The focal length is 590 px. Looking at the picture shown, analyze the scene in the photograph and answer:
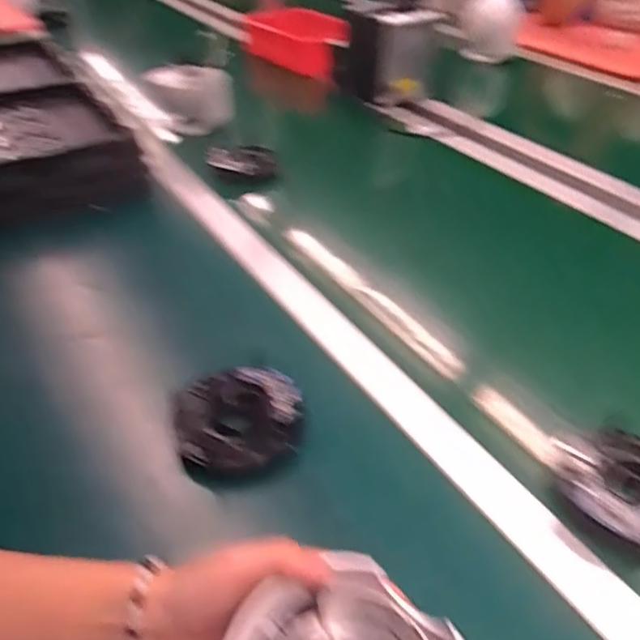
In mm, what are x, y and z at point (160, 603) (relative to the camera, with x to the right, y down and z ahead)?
(-79, 141, 294)

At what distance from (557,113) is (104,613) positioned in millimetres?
1579

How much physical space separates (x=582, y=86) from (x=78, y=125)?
118.6cm

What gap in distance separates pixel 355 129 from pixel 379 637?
2.603 ft

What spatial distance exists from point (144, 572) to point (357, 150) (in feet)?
2.640

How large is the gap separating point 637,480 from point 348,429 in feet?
0.703

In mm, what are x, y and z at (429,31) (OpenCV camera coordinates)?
(215, -566, 1154)

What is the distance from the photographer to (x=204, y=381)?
1.585 feet

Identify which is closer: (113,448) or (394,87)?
(113,448)

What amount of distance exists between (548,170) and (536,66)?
0.709m

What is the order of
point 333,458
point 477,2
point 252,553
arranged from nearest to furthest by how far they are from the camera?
point 252,553 < point 333,458 < point 477,2

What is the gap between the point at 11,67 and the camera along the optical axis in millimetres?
1026

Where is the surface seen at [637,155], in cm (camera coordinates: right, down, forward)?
(87.2, -45.2, 161.5)

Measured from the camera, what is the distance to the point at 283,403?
46.3 centimetres

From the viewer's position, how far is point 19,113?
84.0 centimetres

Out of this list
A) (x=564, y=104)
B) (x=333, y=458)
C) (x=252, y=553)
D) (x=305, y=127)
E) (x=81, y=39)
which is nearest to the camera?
(x=252, y=553)

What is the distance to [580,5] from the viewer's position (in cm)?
165.1

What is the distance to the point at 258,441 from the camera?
44.3cm

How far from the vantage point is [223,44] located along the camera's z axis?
1079 millimetres

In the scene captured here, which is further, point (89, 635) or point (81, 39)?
point (81, 39)

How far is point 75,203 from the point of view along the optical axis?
0.709m

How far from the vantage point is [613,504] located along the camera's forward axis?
1.317ft

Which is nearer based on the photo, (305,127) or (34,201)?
(34,201)
